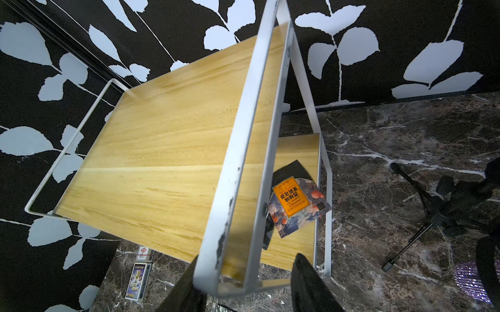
- need to line the fingers up with the small black tripod @ 440,207, which way, left or right?
= right
- Ignoring left-right and up-down, how far ahead of the fingers along the gripper's pointing direction is the small black tripod @ 440,207, in inches?
= 5.3
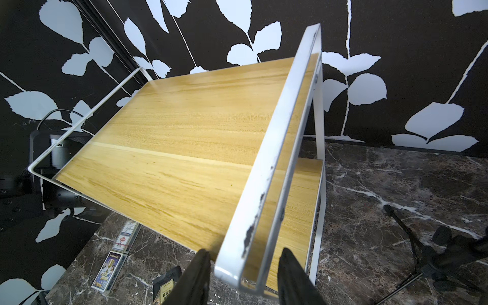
- need to line the fingers up with the small black tripod @ 436,266, which way, left or right?
= right
- Ignoring left-right and up-down, how far ahead of the fingers along the gripper's pointing direction is the small black tripod @ 436,266, in inches?
= 3.5
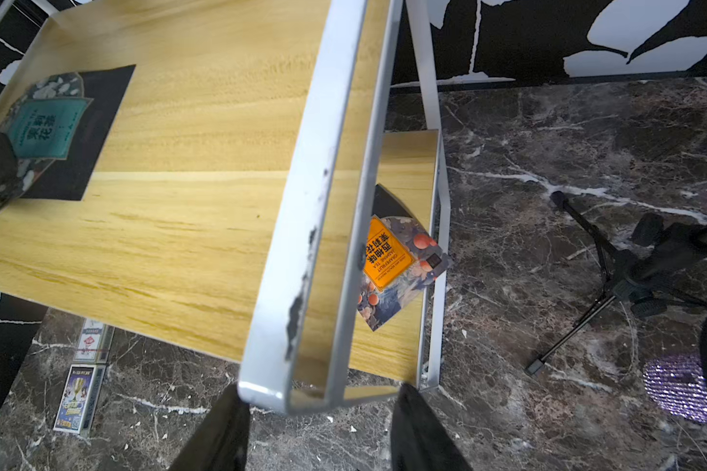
- need to line the fingers up with the small black tripod @ 683,253, which way, left or right?
= right
- Ignoring left-right and up-down, how far ahead of the fingers along the gripper's pointing direction is the small black tripod @ 683,253, in inches?
= 4.6
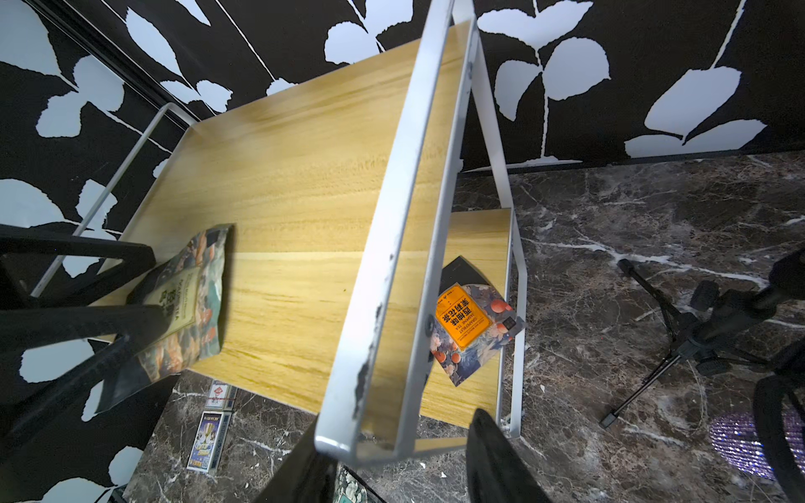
- need to line the fingers up with the small black tripod @ 700,338, which way, left or right?
= right
- Ignoring left-right and up-down, how far ahead of the fingers along the gripper's pointing direction is the small black tripod @ 700,338, in inches?
= 5.3
